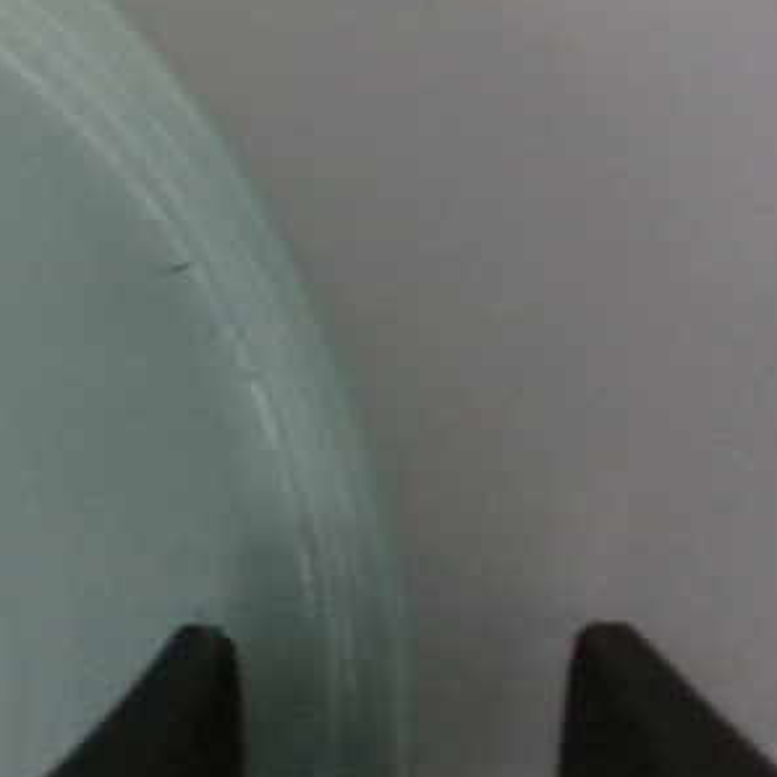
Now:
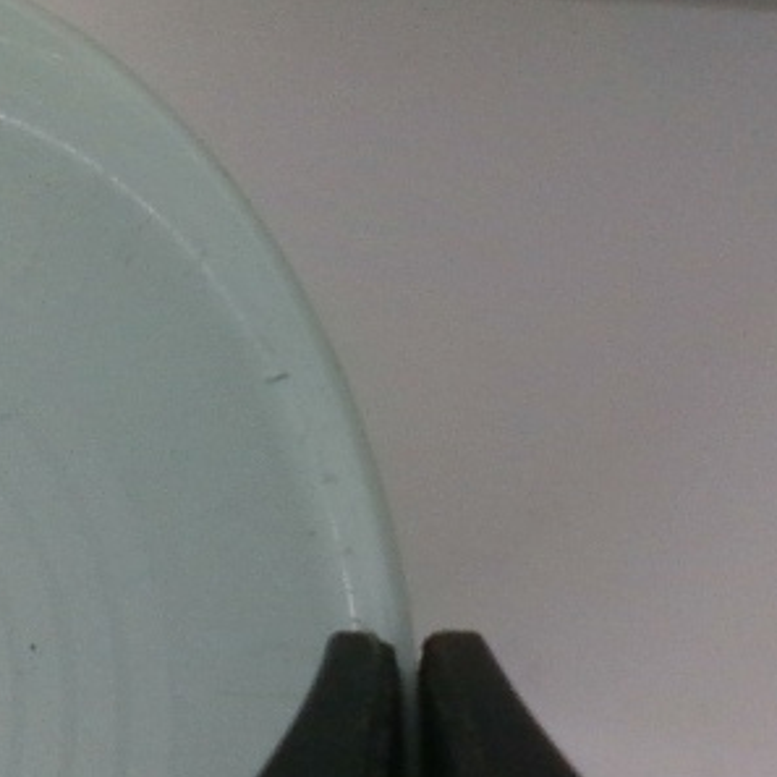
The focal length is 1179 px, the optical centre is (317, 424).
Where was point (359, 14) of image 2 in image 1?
out of view
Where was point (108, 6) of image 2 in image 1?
out of view
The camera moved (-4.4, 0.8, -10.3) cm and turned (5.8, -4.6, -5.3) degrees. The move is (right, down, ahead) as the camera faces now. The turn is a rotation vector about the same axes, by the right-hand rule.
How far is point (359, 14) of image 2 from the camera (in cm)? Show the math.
Same point in image 1: out of view, so can't triangulate
Estimated depth ≈ 24.2 cm
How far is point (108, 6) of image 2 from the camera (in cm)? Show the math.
Same point in image 1: out of view, so can't triangulate
Estimated depth ≈ 25.1 cm
